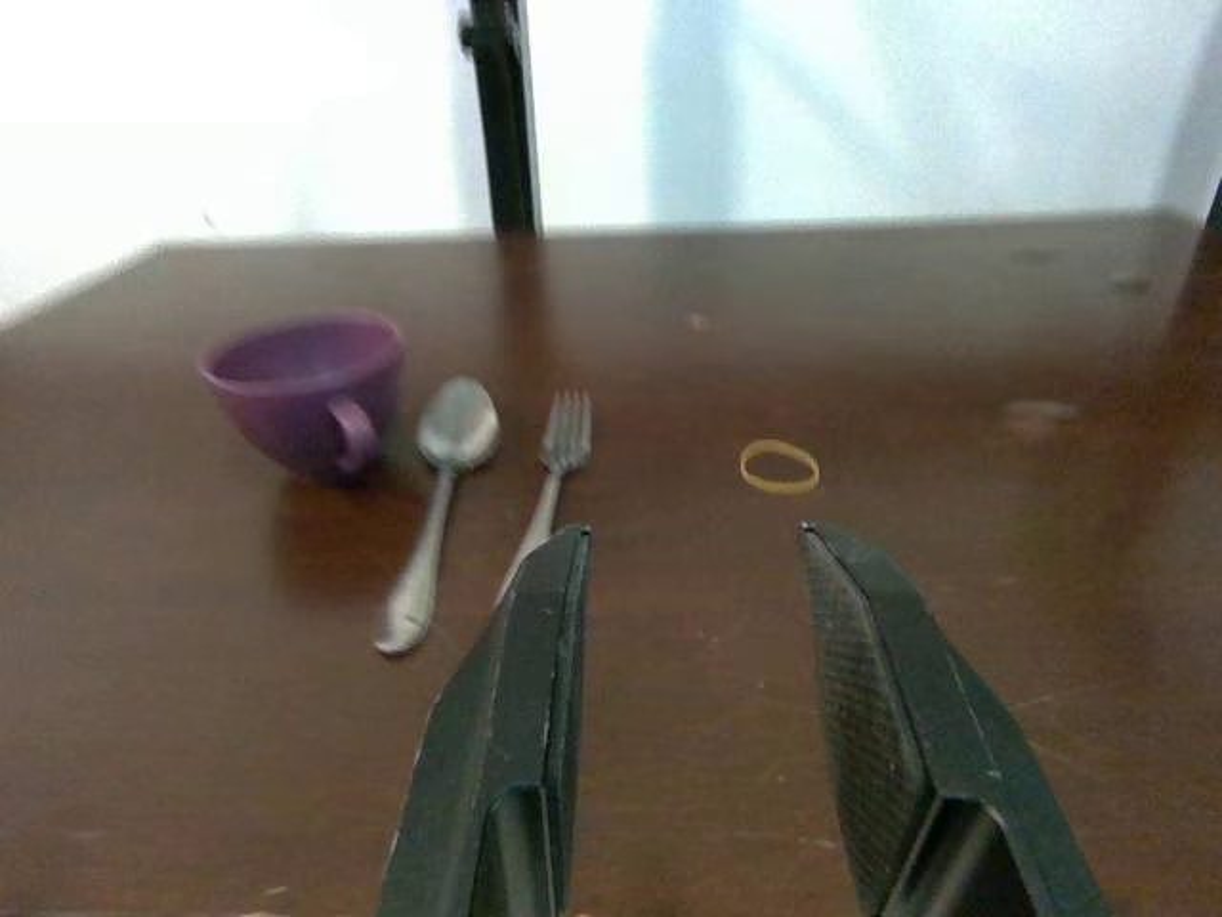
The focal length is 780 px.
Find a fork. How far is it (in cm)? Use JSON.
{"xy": [566, 438], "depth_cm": 40.6}
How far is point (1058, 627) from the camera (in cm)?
28.8
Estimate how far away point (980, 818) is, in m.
0.066
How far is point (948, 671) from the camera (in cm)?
7.5
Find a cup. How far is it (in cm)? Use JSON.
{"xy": [308, 390], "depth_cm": 33.5}
